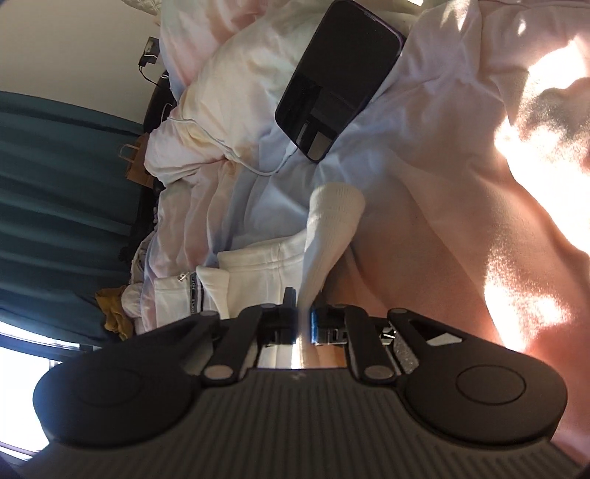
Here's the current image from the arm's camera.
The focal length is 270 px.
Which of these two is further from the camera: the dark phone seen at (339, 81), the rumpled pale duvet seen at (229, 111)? the rumpled pale duvet
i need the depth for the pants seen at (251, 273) approximately 267 mm
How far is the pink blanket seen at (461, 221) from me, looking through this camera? approximately 121 mm
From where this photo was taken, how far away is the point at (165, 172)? approximately 568 mm
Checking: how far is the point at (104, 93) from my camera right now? approximately 1204 mm
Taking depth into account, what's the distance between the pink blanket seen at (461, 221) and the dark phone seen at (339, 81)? approximately 143 mm
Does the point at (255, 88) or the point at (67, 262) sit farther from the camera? the point at (67, 262)
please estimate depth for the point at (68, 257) approximately 1131 mm
